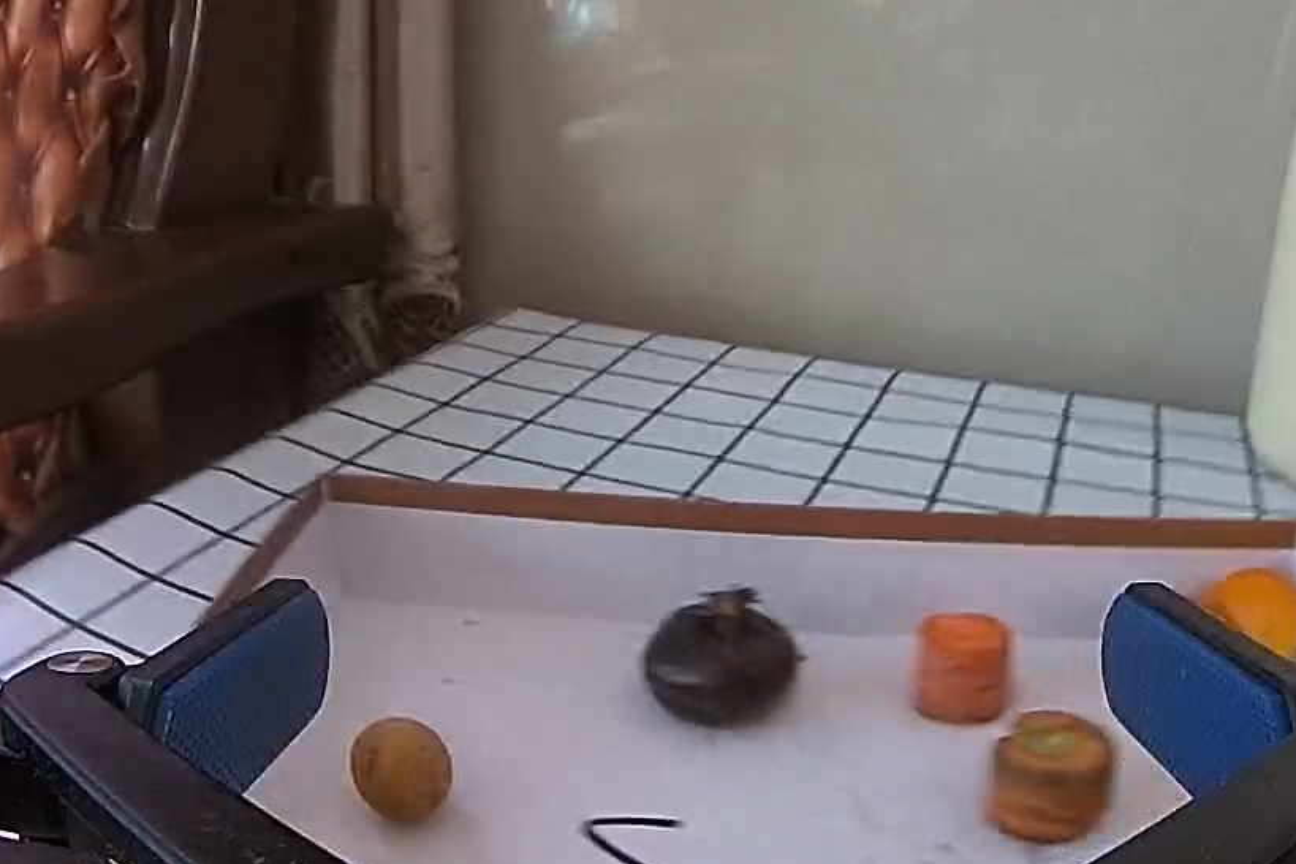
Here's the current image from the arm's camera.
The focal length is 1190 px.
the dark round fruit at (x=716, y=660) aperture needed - 0.04 metres
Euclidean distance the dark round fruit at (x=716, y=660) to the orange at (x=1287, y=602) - 0.18 metres
